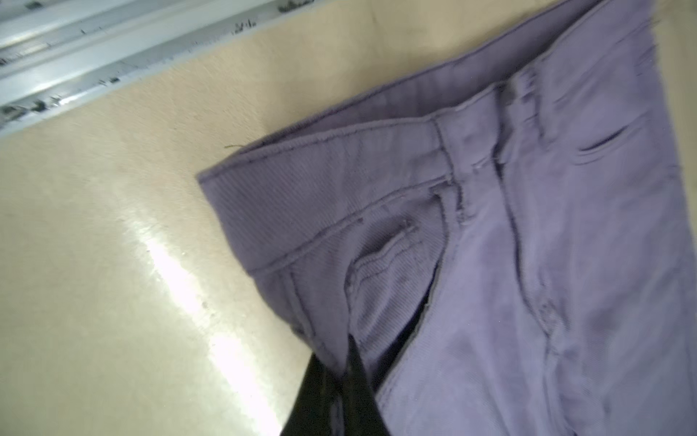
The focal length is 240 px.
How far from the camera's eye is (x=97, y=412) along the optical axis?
0.390 feet

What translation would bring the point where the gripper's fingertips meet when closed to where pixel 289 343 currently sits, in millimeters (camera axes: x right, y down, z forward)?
(-28, 20, 45)

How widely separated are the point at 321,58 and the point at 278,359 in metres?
0.16

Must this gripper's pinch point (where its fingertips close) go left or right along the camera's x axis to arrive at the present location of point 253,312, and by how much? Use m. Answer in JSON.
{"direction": "left", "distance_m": 0.046}

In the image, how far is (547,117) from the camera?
0.515ft

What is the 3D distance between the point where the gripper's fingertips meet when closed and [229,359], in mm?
75

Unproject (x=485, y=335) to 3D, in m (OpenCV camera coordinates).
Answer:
(0.098, 0.077, 0.161)

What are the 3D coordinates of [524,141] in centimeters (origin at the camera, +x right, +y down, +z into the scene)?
(11.9, -4.2, 15.5)

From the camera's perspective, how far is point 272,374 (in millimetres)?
140

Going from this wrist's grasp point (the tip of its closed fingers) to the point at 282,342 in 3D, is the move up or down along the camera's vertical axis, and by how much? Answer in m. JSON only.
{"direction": "down", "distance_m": 0.019}

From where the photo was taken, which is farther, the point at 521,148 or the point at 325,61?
the point at 521,148

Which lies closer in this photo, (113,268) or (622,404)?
(113,268)

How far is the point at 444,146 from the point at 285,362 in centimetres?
14.7

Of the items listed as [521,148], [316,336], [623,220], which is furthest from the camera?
[623,220]

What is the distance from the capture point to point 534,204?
16.2cm

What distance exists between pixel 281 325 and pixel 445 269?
0.10 meters

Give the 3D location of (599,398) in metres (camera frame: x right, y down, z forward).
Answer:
(0.216, 0.144, 0.200)

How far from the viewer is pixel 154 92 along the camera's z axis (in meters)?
0.11

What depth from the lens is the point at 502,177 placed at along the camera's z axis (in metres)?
0.15

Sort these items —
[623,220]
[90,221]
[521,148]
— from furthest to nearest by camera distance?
[623,220] > [521,148] > [90,221]

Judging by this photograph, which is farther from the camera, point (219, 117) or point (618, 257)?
point (618, 257)

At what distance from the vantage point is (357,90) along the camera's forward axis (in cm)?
13.4

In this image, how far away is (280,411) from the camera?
14.3cm

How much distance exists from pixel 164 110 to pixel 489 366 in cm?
23.8

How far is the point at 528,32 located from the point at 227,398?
0.28m

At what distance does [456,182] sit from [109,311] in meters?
0.19

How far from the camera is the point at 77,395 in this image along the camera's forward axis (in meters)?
0.12
